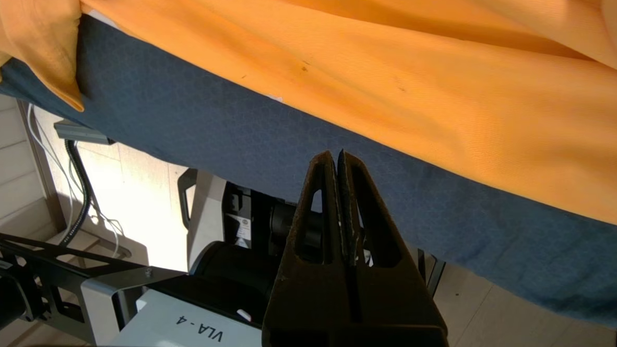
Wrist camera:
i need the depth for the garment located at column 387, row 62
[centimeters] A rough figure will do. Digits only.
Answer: 15
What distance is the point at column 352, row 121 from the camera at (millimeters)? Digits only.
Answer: 173
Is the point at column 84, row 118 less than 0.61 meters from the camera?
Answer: Yes.
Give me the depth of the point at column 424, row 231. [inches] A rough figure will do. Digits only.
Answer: 9
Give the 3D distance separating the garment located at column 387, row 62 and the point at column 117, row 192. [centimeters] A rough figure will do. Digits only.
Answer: 131
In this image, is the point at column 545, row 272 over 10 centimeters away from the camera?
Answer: Yes.
